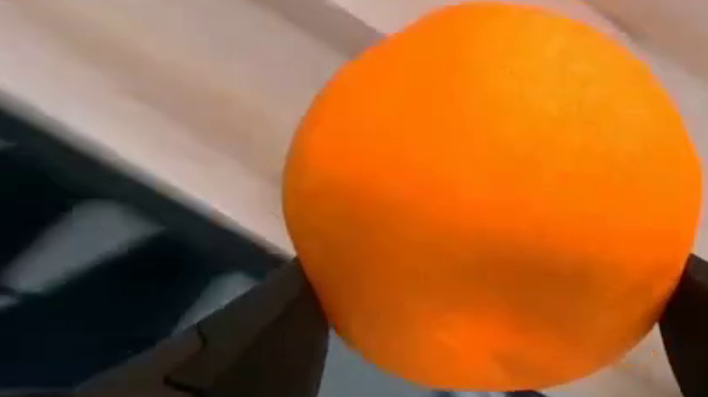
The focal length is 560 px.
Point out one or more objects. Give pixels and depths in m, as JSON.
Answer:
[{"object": "orange", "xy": [493, 195], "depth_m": 0.079}]

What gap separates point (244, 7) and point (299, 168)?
8.7 centimetres

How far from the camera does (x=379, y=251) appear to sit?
0.09 meters

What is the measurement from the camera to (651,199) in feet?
0.26

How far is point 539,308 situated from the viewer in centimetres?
8.5

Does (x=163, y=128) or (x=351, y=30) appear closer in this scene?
(x=351, y=30)

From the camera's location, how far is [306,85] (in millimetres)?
170

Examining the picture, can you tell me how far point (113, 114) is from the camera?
0.20m

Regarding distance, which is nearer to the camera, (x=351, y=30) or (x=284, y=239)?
(x=351, y=30)

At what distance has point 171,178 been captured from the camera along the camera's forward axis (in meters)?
0.21

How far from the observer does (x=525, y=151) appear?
0.253ft

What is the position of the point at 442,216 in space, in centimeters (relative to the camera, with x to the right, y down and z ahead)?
(1.3, 0.3, 8.2)

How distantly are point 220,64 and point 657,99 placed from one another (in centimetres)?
13.1

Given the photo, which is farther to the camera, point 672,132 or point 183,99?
point 183,99

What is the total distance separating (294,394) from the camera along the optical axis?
3.55 inches

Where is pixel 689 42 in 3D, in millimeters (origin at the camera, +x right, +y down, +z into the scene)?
(84, -39, 127)

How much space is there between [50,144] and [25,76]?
0.03 m
